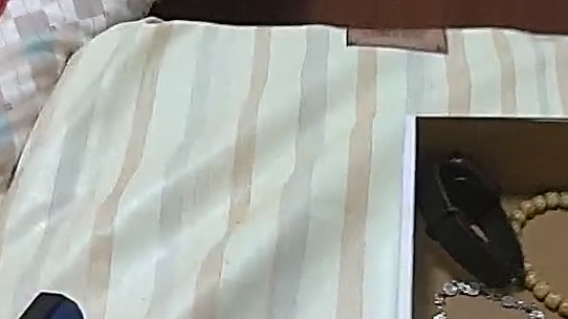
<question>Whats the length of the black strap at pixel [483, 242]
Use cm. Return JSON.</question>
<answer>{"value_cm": 7.6}</answer>
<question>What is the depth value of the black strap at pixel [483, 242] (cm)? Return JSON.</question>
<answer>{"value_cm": 32.1}</answer>
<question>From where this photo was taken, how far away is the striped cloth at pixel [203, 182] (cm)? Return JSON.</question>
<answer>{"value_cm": 38.9}</answer>
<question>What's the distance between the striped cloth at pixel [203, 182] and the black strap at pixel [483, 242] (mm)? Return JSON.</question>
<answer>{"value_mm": 174}</answer>
